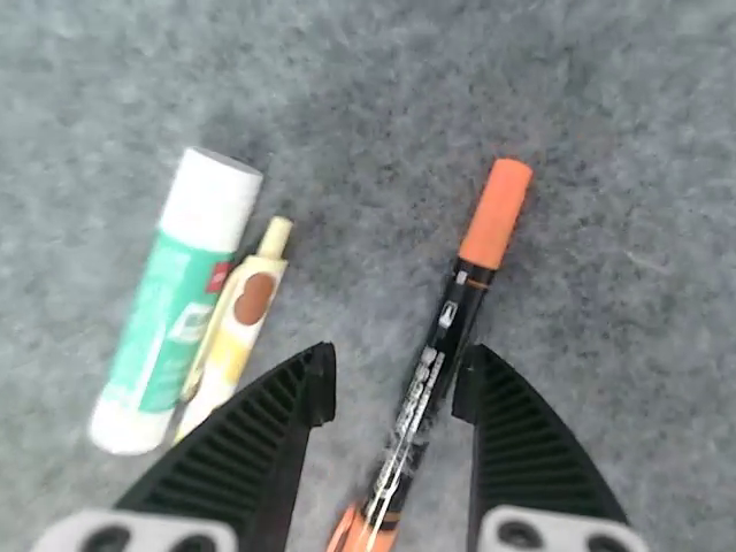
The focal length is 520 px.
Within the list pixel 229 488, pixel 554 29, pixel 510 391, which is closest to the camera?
pixel 229 488

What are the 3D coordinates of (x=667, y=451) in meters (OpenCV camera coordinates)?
(0.076, 0.046, 0.137)

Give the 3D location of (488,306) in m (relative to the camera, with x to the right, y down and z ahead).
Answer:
(0.030, 0.008, 0.141)

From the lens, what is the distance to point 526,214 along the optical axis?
0.137m

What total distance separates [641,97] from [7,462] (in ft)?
0.722

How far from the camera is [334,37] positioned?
5.51 inches

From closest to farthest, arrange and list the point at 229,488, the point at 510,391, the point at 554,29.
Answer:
the point at 229,488 < the point at 510,391 < the point at 554,29

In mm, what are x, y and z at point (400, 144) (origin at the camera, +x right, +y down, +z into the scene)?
(6, -36, 140)

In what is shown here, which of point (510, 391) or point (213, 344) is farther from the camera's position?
point (213, 344)

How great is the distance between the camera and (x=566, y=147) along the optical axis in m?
0.134

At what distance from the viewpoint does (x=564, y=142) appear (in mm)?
134

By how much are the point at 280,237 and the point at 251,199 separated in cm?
1.3

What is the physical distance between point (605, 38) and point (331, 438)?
130 millimetres

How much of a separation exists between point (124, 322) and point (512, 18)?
0.139m

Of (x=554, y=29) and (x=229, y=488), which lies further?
(x=554, y=29)

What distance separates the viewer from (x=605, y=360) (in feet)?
0.451

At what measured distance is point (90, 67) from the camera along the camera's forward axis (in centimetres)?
15.2

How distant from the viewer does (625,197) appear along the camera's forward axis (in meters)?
0.133

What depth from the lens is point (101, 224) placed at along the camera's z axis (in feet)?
0.513

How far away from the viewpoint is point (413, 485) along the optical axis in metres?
0.150

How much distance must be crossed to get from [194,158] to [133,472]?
0.332ft

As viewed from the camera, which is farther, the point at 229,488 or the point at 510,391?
the point at 510,391

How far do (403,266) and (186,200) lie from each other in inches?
2.34
